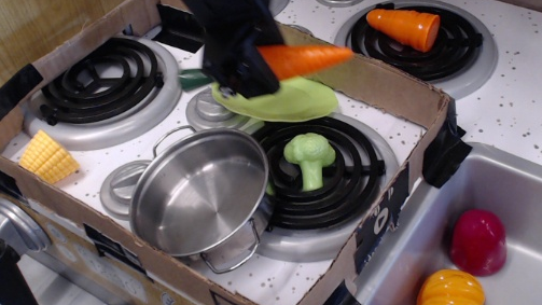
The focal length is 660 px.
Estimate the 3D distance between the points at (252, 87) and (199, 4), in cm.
7.4
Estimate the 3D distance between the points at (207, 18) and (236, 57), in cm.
2.9
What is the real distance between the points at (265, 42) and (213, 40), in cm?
6.9
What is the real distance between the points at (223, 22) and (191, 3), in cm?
2.3
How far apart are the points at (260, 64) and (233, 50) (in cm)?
2.1
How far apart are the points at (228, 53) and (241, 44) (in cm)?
1.1
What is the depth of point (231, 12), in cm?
39.6
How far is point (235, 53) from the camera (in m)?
0.407
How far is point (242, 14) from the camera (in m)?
0.396
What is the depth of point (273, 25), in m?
0.448
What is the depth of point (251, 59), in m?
0.410
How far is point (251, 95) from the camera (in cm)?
45.2
